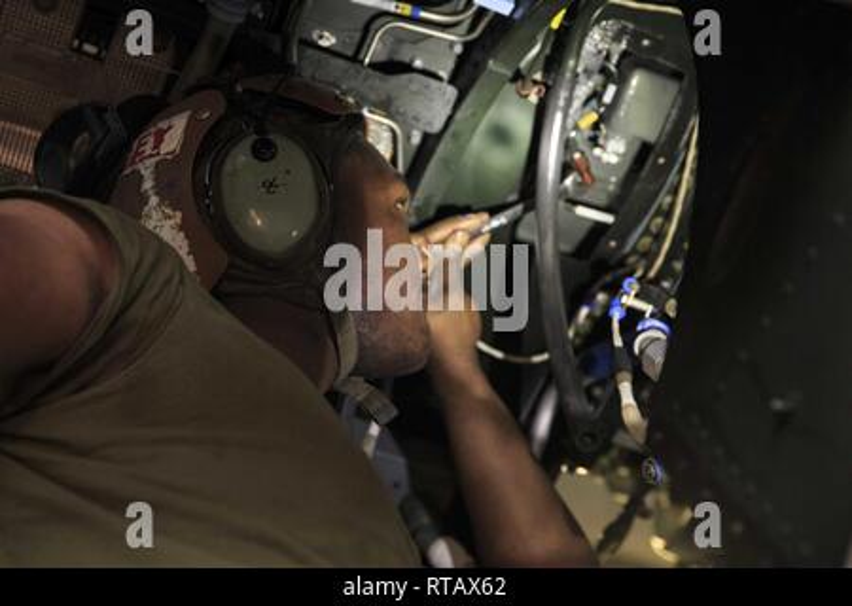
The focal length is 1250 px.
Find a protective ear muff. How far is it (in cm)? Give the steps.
Location: (267, 196)
Edges: (237, 125), (296, 262)
Size in the image = √((296 − 237)² + (262 − 125)²) = 149 px
Actual size ≈ 11.0 cm
Depth = focal length × actual size ÷ size in the image = 1250 × 11.0 ÷ 149 = 92.3 cm
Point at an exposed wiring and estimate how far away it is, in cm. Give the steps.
Location: (678, 203)
Edges: (656, 277), (697, 120)
Size in the image = √((697 − 656)² + (277 − 120)²) = 162 px
Actual size ≈ 14.2 cm
Depth = focal length × actual size ÷ size in the image = 1250 × 14.2 ÷ 162 = 109.6 cm
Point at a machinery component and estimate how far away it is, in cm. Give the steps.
Location: (385, 89)
Edges: (300, 59), (451, 114)
Size in the image = √((451 − 300)² + (114 − 59)²) = 161 px
Actual size ≈ 14.0 cm
Depth = focal length × actual size ÷ size in the image = 1250 × 14.0 ÷ 161 = 108.7 cm
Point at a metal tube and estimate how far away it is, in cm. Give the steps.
Location: (423, 31)
Edges: (370, 42), (487, 25)
Size in the image = √((487 − 370)² + (42 − 25)²) = 118 px
Actual size ≈ 9.9 cm
Depth = focal length × actual size ÷ size in the image = 1250 × 9.9 ÷ 118 = 104.9 cm
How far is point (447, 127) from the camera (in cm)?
109.8
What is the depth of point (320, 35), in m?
1.05
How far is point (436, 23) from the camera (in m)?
1.04
